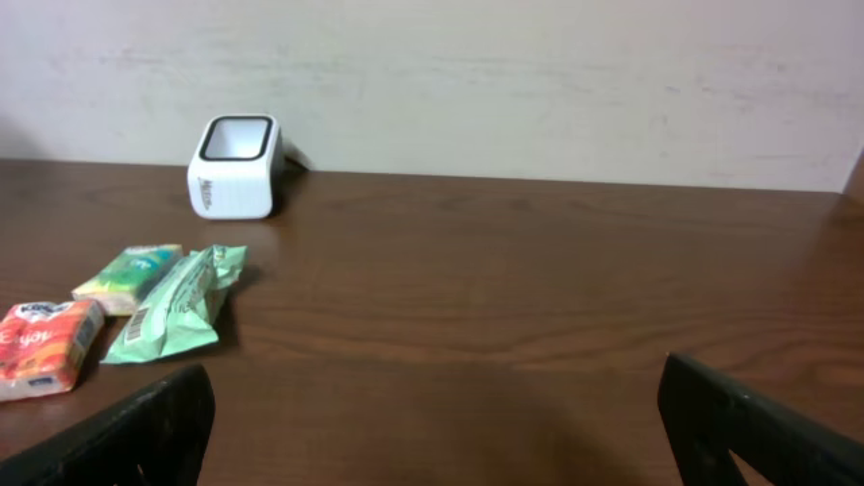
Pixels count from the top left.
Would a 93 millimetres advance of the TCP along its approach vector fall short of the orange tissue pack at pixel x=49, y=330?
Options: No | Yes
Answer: Yes
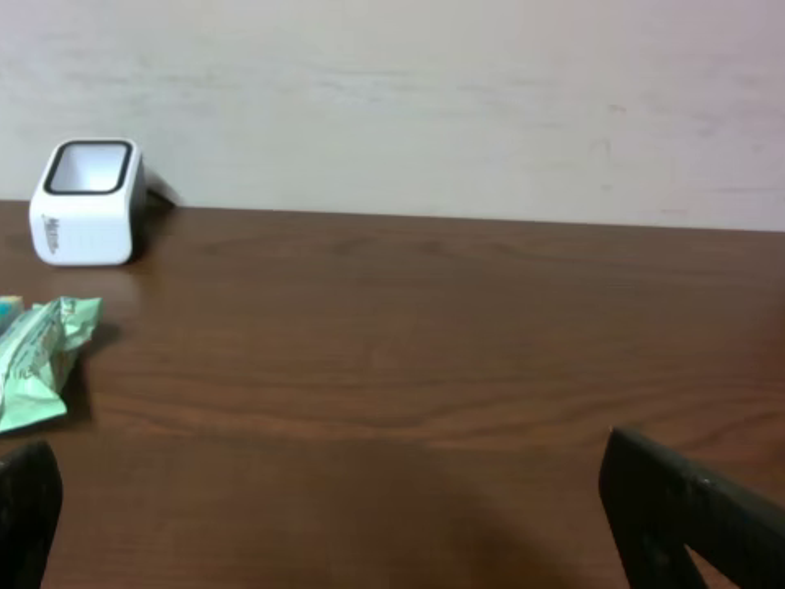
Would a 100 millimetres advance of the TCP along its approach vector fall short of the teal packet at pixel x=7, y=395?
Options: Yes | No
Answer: Yes
